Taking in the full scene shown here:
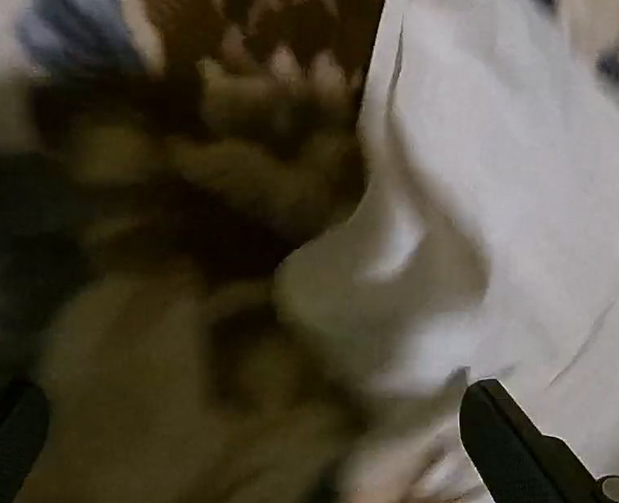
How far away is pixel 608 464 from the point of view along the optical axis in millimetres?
243

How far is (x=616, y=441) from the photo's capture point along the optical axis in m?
0.243

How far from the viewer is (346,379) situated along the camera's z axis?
0.138m

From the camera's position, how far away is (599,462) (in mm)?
236
